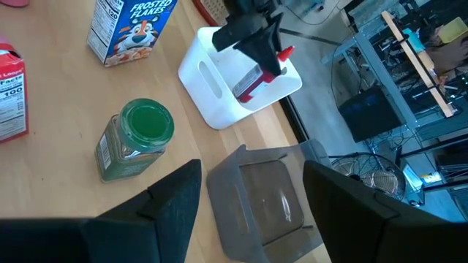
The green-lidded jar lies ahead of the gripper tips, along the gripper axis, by 77mm.
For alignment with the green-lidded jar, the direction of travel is left.
